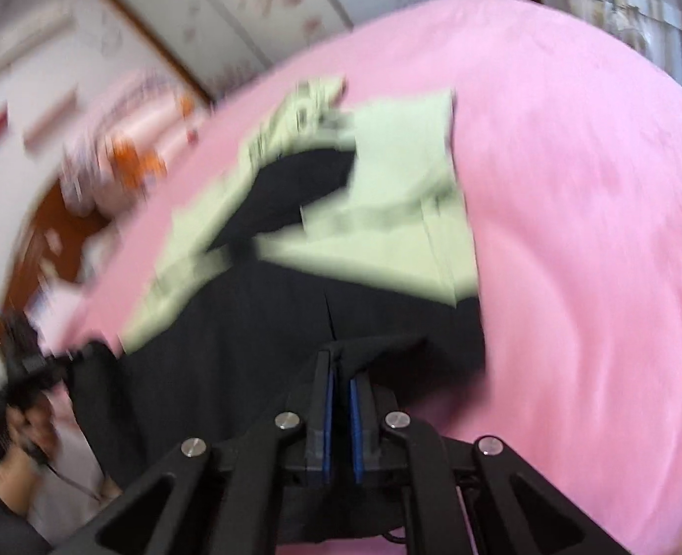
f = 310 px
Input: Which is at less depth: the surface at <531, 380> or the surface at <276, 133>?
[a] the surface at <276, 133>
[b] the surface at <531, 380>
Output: [b]
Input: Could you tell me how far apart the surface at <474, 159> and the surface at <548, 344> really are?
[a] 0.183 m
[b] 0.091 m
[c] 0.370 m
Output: [a]
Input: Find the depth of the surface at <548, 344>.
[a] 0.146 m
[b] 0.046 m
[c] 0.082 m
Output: [a]
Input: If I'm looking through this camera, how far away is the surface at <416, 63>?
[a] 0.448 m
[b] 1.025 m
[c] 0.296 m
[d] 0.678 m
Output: [a]
